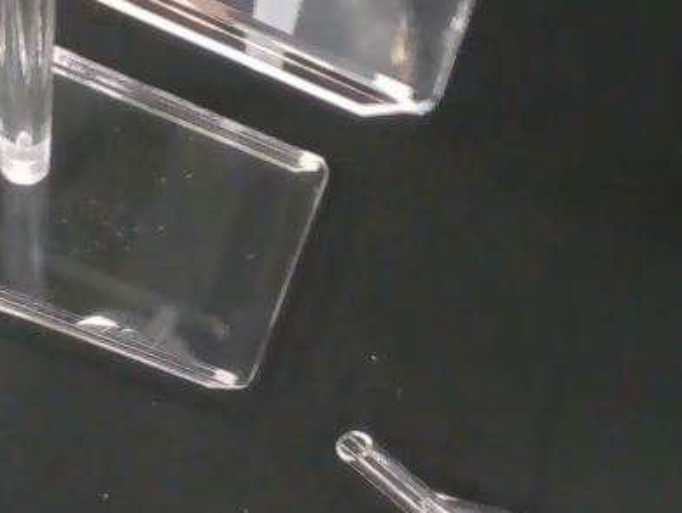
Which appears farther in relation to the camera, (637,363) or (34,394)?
(637,363)

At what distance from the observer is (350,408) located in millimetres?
382

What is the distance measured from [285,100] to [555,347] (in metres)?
0.142

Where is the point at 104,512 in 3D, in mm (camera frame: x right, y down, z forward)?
(-76, 82, 348)

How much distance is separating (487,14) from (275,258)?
0.153 metres

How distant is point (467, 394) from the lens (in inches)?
15.57

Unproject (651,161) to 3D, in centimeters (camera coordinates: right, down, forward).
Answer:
(13.3, -4.1, 45.6)

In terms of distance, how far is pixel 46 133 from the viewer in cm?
35.1

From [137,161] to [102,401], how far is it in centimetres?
8.9

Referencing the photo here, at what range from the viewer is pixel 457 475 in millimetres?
383

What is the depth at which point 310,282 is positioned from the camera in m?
0.395

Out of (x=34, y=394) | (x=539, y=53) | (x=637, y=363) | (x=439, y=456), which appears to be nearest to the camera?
(x=34, y=394)

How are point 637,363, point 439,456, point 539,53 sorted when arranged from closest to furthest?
point 439,456
point 637,363
point 539,53

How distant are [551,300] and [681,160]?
9.7cm

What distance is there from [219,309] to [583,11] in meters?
0.221

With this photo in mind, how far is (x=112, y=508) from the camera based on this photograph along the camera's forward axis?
13.77 inches

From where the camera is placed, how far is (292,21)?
209mm

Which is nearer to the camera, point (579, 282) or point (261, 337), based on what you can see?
point (261, 337)

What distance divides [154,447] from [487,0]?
240 mm

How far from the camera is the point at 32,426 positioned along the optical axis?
0.352m

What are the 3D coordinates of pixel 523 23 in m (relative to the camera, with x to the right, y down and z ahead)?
(0.080, -0.102, 0.464)

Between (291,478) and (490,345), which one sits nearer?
(291,478)

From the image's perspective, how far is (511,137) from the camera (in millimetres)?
441
